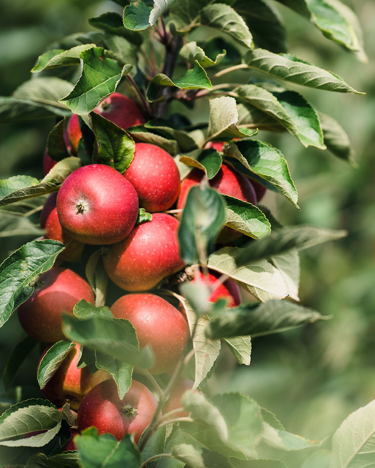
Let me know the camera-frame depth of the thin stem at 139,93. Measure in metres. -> 0.552 m.
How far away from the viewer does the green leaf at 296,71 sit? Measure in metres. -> 0.521 m.
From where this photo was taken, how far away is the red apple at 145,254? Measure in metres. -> 0.486 m.
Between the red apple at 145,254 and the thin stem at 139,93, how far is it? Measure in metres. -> 0.156 m.
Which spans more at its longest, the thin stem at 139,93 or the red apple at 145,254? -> The red apple.
